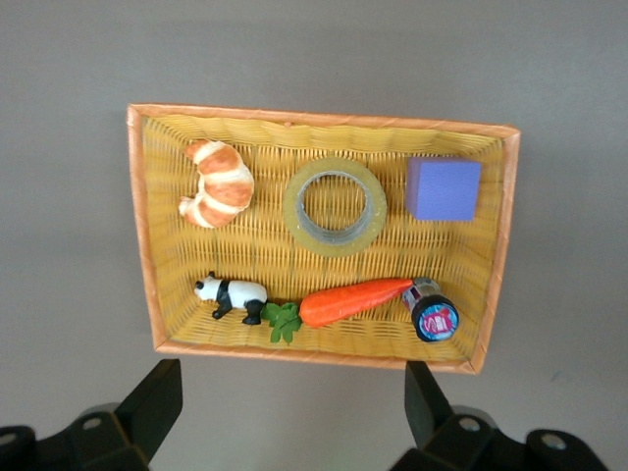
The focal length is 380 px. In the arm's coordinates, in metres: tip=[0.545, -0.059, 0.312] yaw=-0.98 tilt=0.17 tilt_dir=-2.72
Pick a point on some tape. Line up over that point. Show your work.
Tape: pixel (326, 242)
Going straight down, the gripper lands at: (314, 234)
Error right in the picture ≈ 0.013 m
Error up in the picture ≈ -0.009 m
Picture right, in the arm's axes = (cos(yaw), sin(yaw)) = (cos(-0.98), sin(-0.98)) = (0.557, -0.830)
Picture up, in the arm's axes = (-sin(yaw), cos(yaw)) = (0.830, 0.557)
Move = error right × picture right + error up × picture up = 0.013 × (0.557, -0.830) + (-0.009) × (0.830, 0.557) = (0.000, -0.016) m
New position = tip + move = (0.545, -0.059) + (0.000, -0.016) = (0.545, -0.075) m
Length of the move = √(0.000² + (-0.016)²) = 0.016 m
Already lined up (within 0.02 m)? 0.016 < 0.02, so yes
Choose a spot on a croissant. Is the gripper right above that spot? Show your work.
Croissant: pixel (226, 182)
Going straight down, the gripper lands at: (314, 234)
Error right in the picture ≈ -0.093 m
Error up in the picture ≈ 0.061 m
Picture right, in the arm's axes = (cos(yaw), sin(yaw)) = (cos(-0.98), sin(-0.98)) = (0.557, -0.830)
Picture up, in the arm's axes = (-sin(yaw), cos(yaw)) = (0.830, 0.557)
Move = error right × picture right + error up × picture up = -0.093 × (0.557, -0.830) + 0.061 × (0.830, 0.557) = (-0.001, 0.111) m
New position = tip + move = (0.545, -0.059) + (-0.001, 0.111) = (0.544, 0.052) m
Length of the move = √((-0.001)² + 0.111²) = 0.111 m
Lined up (within 0.02 m)? 0.111 ≥ 0.02, so no
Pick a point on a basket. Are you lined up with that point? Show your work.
Basket: pixel (461, 254)
Going straight down, the gripper lands at: (314, 234)
Error right in the picture ≈ 0.175 m
Error up in the picture ≈ -0.033 m
Picture right, in the arm's axes = (cos(yaw), sin(yaw)) = (cos(-0.98), sin(-0.98)) = (0.557, -0.830)
Picture up, in the arm's axes = (-sin(yaw), cos(yaw)) = (0.830, 0.557)
Move = error right × picture right + error up × picture up = 0.175 × (0.557, -0.830) + (-0.033) × (0.830, 0.557) = (0.070, -0.164) m
New position = tip + move = (0.545, -0.059) + (0.070, -0.164) = (0.615, -0.223) m
Length of the move = √(0.070² + (-0.164)²) = 0.178 m
Lined up (within 0.02 m)? 0.178 ≥ 0.02, so no
